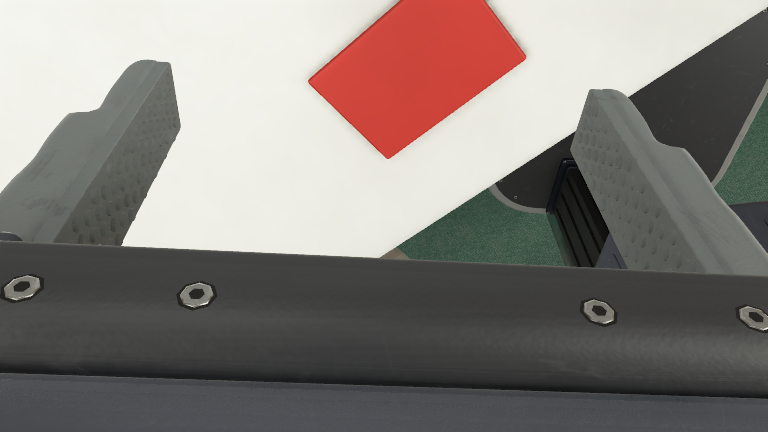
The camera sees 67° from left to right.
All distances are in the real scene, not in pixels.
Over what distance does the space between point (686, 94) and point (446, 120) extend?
76.6cm

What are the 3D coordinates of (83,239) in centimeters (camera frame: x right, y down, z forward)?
(-5.4, 0.4, 10.6)

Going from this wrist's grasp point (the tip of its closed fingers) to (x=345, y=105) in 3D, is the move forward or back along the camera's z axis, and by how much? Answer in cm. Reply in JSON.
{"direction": "forward", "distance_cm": 26.9}

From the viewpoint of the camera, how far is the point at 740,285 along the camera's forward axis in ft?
0.263

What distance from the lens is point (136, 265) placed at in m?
0.075

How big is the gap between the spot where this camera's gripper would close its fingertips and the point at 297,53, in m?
0.269

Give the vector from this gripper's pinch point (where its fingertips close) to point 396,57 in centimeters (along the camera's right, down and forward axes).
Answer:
(0.9, -8.1, 24.6)

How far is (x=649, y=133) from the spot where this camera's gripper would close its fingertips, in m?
0.069

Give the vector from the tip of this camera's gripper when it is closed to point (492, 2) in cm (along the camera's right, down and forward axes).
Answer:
(7.3, -11.3, 22.8)

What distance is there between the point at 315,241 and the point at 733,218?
42.7 cm

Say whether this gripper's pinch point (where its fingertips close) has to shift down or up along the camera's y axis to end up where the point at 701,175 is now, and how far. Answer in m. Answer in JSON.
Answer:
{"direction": "down", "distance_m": 0.021}

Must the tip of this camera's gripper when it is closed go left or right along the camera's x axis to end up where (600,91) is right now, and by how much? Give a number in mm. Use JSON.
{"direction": "right", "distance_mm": 59}

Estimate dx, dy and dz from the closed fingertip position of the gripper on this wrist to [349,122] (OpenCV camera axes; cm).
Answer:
(-2.5, -4.1, 27.9)

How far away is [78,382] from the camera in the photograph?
0.200ft

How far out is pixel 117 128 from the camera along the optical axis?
0.408ft

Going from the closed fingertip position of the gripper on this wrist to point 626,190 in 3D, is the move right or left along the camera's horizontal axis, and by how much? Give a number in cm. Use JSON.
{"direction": "right", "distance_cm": 5.6}

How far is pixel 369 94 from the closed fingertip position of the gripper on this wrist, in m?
0.270

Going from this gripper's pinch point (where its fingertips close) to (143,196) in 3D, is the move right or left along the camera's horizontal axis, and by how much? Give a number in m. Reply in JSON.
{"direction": "left", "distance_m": 0.055}

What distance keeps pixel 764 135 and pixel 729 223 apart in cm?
150.6

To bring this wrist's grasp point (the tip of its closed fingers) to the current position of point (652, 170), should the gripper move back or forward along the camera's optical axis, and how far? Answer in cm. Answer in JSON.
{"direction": "back", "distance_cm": 3.4}
